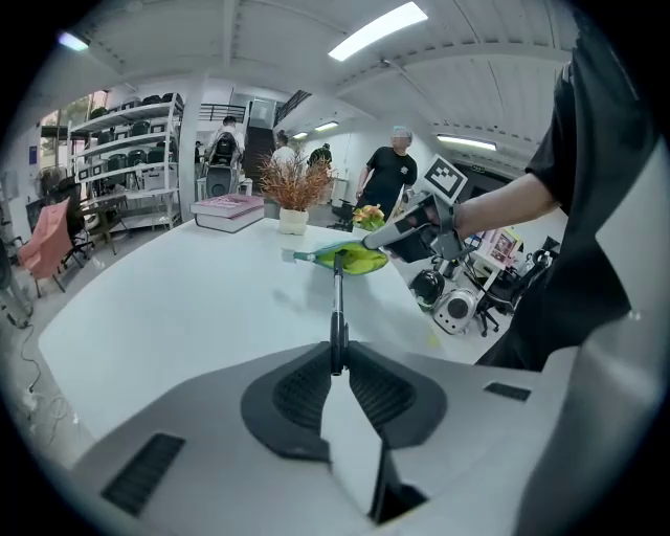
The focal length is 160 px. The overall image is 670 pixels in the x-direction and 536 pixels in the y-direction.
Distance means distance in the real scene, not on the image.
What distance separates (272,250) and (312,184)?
21.6 cm

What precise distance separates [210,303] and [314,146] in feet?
17.038

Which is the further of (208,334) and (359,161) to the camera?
(359,161)

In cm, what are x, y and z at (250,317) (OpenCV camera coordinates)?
(-12.1, 7.3, 20.3)

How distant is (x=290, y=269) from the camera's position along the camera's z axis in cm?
32.9

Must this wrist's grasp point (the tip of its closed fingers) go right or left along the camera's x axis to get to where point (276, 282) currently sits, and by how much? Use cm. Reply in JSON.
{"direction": "left", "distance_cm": 11.8}

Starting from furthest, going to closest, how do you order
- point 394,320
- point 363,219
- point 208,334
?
1. point 363,219
2. point 394,320
3. point 208,334

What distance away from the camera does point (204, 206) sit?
368 millimetres

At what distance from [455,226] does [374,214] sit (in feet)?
0.912

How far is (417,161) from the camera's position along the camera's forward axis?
9.037 feet

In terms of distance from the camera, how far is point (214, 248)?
0.328 meters

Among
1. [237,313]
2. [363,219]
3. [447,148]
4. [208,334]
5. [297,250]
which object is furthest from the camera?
[447,148]

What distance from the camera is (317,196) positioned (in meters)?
0.460

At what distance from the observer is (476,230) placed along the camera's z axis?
0.213 metres

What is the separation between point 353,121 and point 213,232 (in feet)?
14.014

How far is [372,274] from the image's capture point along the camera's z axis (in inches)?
15.00

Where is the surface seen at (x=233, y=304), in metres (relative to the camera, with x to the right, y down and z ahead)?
(-0.156, 0.058, 0.214)

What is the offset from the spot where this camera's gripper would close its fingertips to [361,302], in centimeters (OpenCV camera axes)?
(4.0, 1.3, 17.7)

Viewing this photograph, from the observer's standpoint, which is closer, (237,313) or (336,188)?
(237,313)

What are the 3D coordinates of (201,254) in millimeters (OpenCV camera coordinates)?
(-304, -26, 294)

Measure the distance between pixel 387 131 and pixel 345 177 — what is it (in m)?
1.389

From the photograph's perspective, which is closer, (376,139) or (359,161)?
(376,139)

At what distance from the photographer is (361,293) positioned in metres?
0.308

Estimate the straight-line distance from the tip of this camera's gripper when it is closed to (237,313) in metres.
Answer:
0.178

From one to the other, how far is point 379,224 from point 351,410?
18.13 inches

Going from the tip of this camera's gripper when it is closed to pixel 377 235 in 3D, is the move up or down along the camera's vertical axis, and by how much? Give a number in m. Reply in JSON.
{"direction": "up", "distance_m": 0.105}

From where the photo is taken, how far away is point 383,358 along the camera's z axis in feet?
0.270
